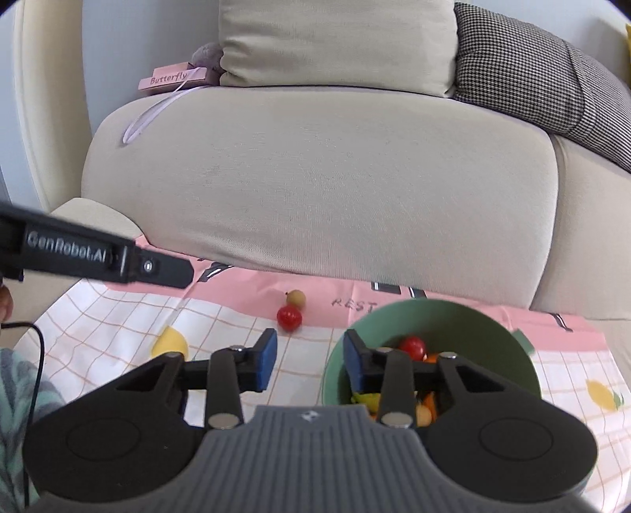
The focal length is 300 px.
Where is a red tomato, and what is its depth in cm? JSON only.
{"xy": [288, 316], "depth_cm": 34.3}
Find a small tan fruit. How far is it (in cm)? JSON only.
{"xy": [296, 298], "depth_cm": 36.9}
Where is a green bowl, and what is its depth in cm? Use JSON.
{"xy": [448, 326], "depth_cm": 27.8}
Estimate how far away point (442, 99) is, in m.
0.39
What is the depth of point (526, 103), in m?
0.34
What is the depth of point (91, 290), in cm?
37.6
